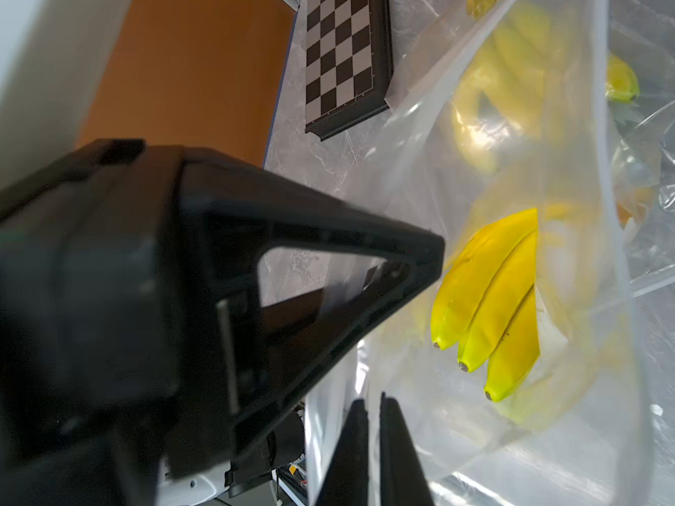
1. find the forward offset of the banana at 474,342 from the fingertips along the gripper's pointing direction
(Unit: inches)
~5.4 inches.
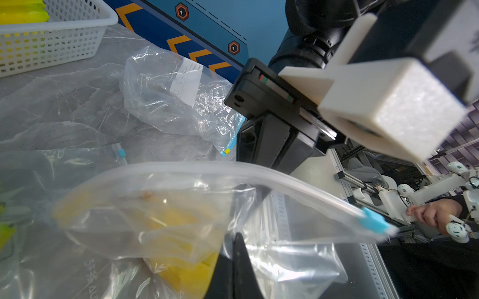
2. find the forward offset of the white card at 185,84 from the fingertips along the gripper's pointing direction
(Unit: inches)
~12.4 inches.
